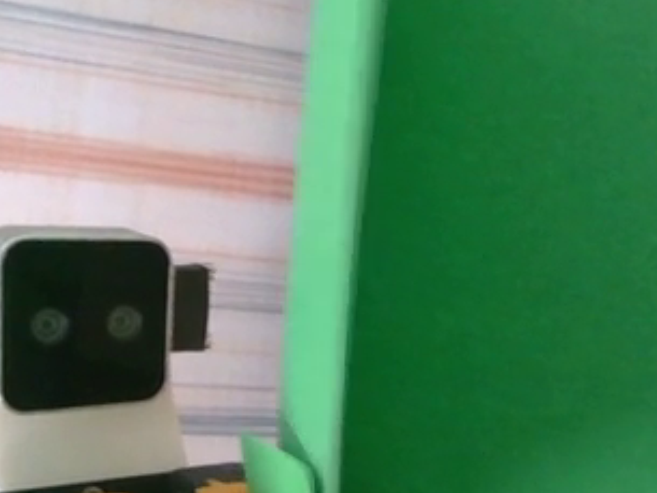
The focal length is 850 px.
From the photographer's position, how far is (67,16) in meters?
0.712

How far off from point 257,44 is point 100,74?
14.1 centimetres

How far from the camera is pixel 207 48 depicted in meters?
0.755

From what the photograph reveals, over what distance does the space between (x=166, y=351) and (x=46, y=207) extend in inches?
20.77

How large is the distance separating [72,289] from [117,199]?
0.538 m

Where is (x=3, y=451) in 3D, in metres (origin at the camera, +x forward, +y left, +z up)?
(0.194, 0.077, -0.048)

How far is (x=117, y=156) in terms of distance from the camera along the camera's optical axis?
72.3 centimetres

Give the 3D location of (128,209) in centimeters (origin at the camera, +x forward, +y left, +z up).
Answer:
(72.5, 17.1, 3.0)

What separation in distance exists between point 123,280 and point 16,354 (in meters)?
0.031

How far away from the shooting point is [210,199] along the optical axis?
0.750 metres

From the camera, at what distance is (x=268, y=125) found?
0.771 meters

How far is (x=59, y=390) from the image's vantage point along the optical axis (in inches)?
7.85

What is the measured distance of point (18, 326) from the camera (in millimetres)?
194

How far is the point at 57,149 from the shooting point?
0.705m
